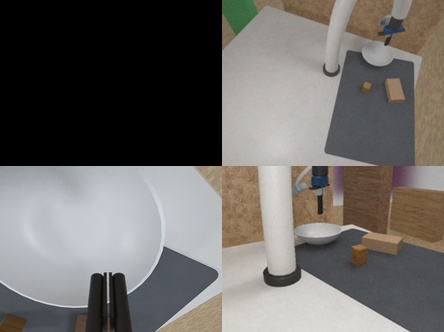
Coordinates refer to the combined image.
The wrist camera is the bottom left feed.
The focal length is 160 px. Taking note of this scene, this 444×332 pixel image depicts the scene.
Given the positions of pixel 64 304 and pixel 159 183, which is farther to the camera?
pixel 64 304

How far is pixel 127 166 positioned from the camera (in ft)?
0.354

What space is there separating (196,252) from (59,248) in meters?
0.168

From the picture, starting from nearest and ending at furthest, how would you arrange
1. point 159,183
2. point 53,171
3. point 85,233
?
1. point 53,171
2. point 159,183
3. point 85,233

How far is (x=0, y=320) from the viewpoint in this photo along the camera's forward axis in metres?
0.266

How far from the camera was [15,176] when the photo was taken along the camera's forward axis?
0.127 metres

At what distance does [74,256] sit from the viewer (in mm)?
191

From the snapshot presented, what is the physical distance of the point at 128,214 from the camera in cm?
15.5

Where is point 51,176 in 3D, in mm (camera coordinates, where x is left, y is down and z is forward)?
(52, -62, 138)

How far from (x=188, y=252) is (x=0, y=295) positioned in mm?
268

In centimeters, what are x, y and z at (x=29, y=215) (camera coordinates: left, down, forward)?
(8.2, -3.3, 16.1)

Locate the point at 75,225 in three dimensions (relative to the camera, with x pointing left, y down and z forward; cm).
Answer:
(3.8, -2.4, 16.9)

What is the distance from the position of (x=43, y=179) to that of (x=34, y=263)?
92 millimetres

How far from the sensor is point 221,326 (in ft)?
6.064

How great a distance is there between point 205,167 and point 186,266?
0.965 m

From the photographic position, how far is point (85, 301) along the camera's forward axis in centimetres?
18.6

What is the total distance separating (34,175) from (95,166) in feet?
0.171

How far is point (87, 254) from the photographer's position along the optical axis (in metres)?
0.190

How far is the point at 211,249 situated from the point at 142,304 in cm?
12.6

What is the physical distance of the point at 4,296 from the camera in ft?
0.768

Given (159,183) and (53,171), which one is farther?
(159,183)

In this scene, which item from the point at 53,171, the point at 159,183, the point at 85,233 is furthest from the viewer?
the point at 85,233

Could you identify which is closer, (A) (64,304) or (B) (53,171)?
(B) (53,171)
